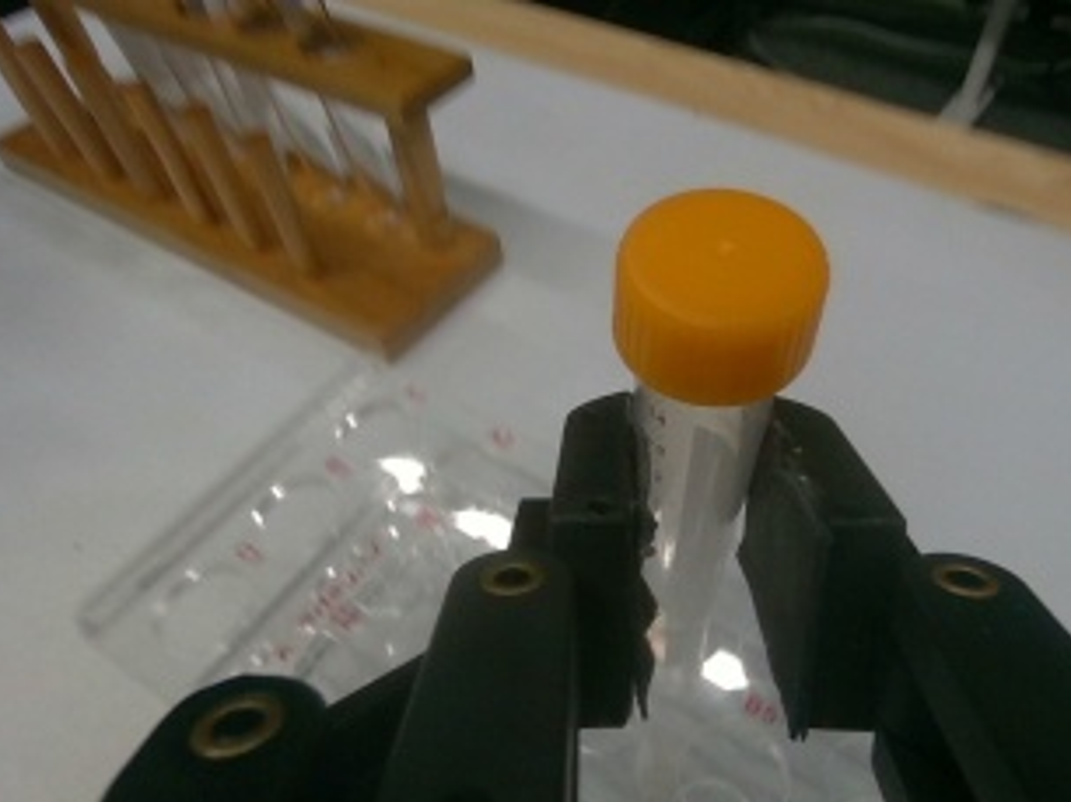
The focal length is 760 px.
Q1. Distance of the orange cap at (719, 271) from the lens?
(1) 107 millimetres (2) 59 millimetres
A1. (2) 59 millimetres

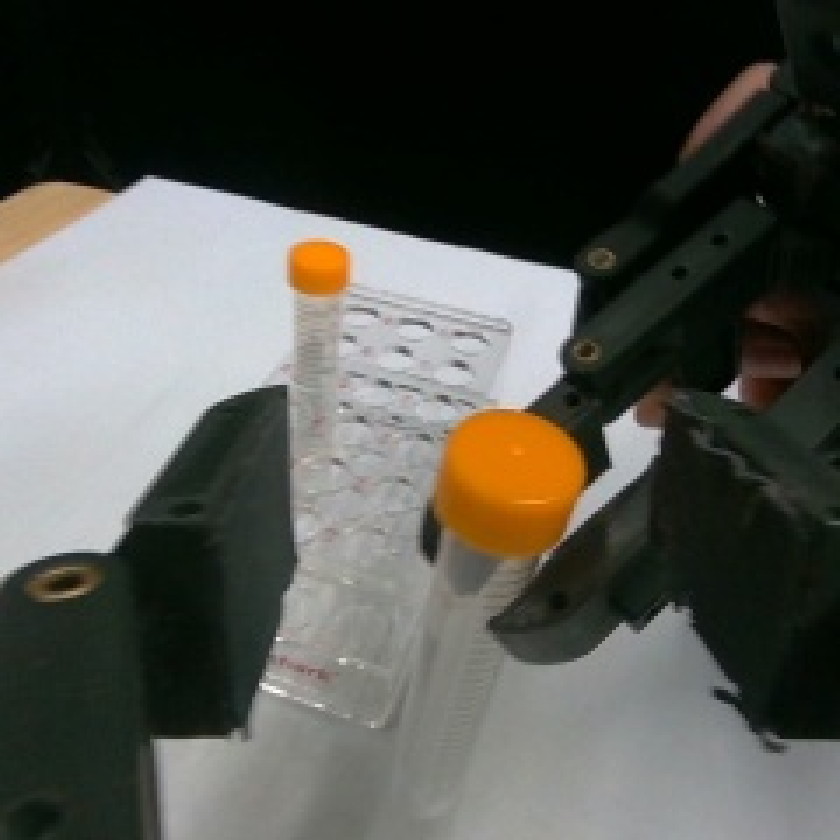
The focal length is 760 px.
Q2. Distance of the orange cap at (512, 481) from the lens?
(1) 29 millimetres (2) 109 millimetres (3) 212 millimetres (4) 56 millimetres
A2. (2) 109 millimetres

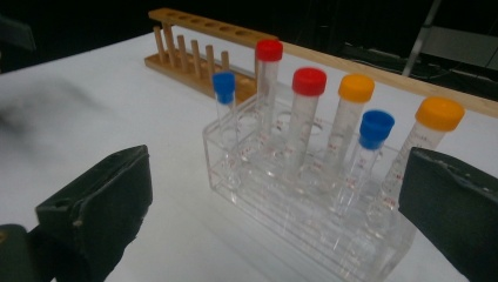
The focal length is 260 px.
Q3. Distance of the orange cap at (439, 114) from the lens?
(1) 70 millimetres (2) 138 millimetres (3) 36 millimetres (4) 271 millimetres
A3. (2) 138 millimetres

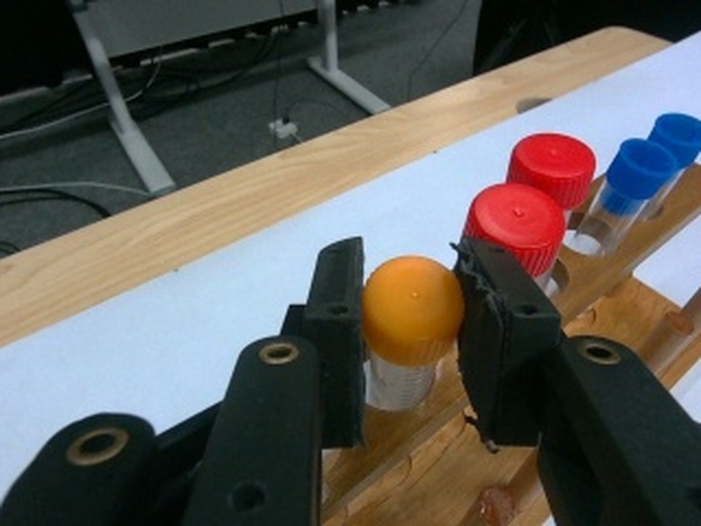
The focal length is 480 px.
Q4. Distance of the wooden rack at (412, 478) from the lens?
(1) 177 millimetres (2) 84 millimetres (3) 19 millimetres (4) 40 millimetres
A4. (1) 177 millimetres

